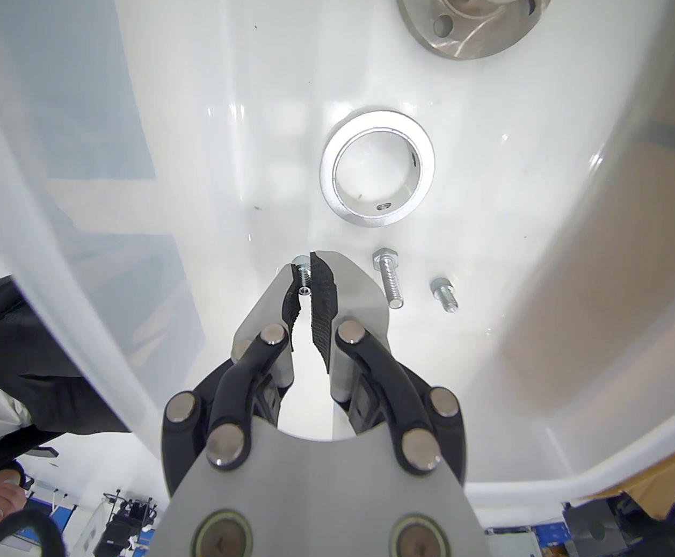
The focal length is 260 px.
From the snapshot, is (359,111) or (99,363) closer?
(99,363)

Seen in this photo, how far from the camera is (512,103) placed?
0.10m

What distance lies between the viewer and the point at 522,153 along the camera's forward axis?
0.381 feet

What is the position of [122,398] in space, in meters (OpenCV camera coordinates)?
(-0.058, 0.033, 0.066)

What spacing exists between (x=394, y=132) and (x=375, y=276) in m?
0.08

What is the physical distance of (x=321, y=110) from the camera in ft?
0.35

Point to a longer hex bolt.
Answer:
(389,284)

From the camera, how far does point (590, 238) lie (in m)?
0.13

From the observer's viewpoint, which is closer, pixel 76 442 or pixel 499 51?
pixel 499 51

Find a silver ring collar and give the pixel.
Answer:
(376, 166)

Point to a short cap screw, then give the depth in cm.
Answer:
[445,294], 15.3 cm

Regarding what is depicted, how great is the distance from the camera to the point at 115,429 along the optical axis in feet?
2.10

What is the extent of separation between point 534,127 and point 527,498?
17.3cm

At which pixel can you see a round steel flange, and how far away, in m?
(470, 24), 0.080 m

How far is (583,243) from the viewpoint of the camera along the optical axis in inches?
5.07

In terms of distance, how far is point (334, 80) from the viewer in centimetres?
10.1

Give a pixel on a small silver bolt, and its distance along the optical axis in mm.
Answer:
[303, 272], 124 mm

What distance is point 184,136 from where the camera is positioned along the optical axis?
0.11 meters

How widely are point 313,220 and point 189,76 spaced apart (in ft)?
0.27

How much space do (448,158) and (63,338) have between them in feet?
0.48

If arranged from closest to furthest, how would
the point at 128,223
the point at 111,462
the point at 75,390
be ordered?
1. the point at 128,223
2. the point at 75,390
3. the point at 111,462

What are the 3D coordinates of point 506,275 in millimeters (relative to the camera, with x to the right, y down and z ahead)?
(101, -1, 158)
